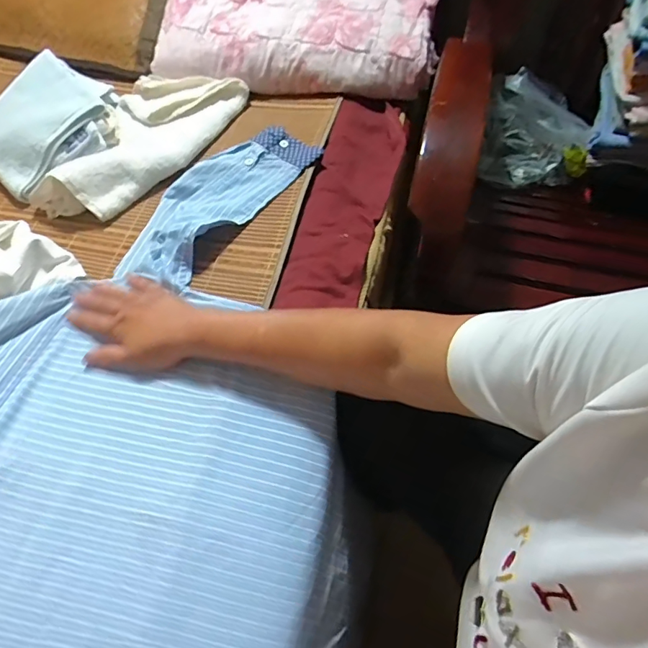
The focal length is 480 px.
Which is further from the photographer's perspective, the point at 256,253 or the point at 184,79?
the point at 184,79

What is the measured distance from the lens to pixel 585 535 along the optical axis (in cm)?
28.0

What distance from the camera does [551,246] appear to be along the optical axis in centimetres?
77.6

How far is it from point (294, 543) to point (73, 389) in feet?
0.95

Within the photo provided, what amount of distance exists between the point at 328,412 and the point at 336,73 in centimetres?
55.2

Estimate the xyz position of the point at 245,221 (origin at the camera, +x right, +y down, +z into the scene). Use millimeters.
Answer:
(-104, -136, 634)

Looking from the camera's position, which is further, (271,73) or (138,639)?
(271,73)

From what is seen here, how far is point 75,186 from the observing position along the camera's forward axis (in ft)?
2.10

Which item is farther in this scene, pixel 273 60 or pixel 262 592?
pixel 273 60

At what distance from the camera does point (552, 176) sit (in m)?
0.88

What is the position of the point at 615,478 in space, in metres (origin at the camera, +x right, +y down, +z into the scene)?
(0.159, 0.084, 0.262)

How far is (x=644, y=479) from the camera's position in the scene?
0.25 m

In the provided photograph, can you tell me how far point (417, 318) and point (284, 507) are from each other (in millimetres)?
216

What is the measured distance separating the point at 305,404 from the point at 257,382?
0.06 m

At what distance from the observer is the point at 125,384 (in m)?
0.53

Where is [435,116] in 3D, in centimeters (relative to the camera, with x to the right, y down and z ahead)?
(14.2, -26.3, 60.6)

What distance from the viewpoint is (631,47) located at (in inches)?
27.77

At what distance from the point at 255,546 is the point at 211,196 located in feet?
1.49

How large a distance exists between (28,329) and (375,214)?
0.45 meters

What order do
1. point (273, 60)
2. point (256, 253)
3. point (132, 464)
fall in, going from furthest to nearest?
point (273, 60) → point (256, 253) → point (132, 464)

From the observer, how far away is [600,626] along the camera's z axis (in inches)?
10.42

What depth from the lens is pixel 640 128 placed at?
0.75 meters

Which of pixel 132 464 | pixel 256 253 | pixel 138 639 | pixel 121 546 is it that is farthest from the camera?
pixel 256 253
